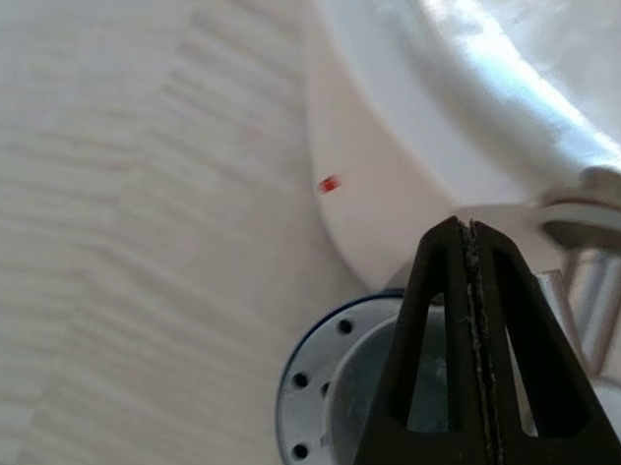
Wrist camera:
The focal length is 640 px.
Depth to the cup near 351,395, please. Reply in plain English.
I'd estimate 21 centimeters.
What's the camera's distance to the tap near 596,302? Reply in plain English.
13 centimeters or so.
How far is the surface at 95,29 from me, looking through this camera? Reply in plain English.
41 centimeters, roughly.
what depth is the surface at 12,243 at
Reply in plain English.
Around 38 centimeters.
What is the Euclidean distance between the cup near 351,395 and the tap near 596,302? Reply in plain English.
Roughly 11 centimeters.
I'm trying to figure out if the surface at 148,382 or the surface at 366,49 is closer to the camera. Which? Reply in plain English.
The nearer one is the surface at 366,49.
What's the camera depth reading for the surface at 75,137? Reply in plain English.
The surface at 75,137 sits about 39 centimeters away.
